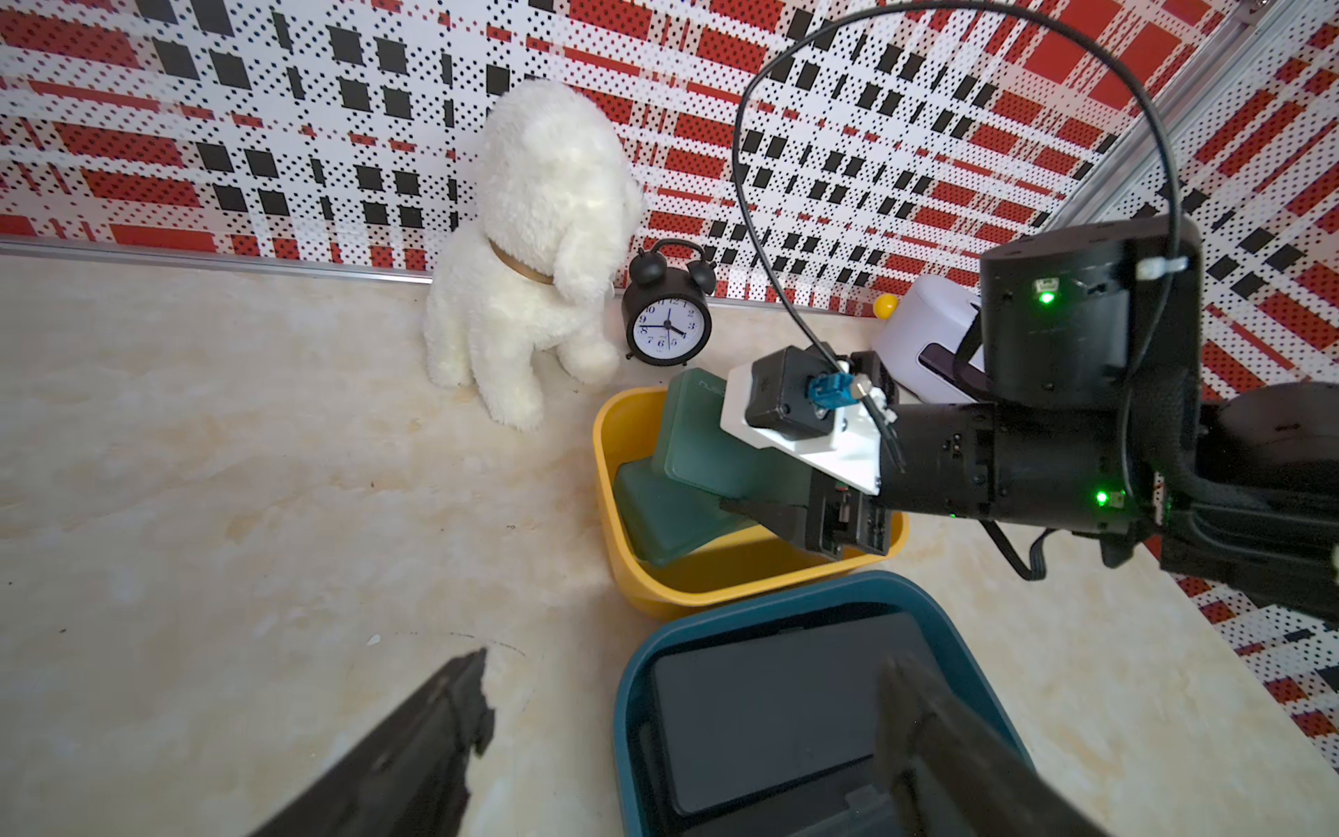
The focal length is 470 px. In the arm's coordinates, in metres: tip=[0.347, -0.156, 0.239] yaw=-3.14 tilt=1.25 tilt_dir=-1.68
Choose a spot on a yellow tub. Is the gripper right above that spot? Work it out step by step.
Yellow tub: at (667, 594)
Going straight down, the gripper lands at: (551, 813)
Error right in the image ≈ 0.043 m
Error up in the image ≈ 0.089 m
Image right, in the arm's axes = (cos(yaw), sin(yaw)) = (cos(-3.14), sin(-3.14)) = (-1.000, -0.002)
Image up, in the arm's axes = (-sin(yaw), cos(yaw)) = (0.002, -1.000)
Move = error right × image right + error up × image up = 0.043 × (-1.000, -0.002) + 0.089 × (0.002, -1.000) = (-0.043, -0.089) m
Goal = tip + move = (0.347, -0.156) + (-0.043, -0.089) = (0.304, -0.245) m
Distance to move = √((-0.043)² + (-0.089)²) = 0.099 m
Lined up (within 0.02 m)? 0.099 ≥ 0.02, so no
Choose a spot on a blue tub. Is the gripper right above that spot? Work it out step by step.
Blue tub: at (867, 594)
Going straight down, the gripper lands at: (551, 813)
Error right in the image ≈ 0.194 m
Error up in the image ≈ 0.114 m
Image right, in the arm's axes = (cos(yaw), sin(yaw)) = (cos(-3.14), sin(-3.14)) = (-1.000, -0.002)
Image up, in the arm's axes = (-sin(yaw), cos(yaw)) = (0.002, -1.000)
Move = error right × image right + error up × image up = 0.194 × (-1.000, -0.002) + 0.114 × (0.002, -1.000) = (-0.194, -0.114) m
Goal = tip + move = (0.347, -0.156) + (-0.194, -0.114) = (0.153, -0.270) m
Distance to move = √((-0.194)² + (-0.114)²) = 0.225 m
Lined up (within 0.02 m)? 0.225 ≥ 0.02, so no
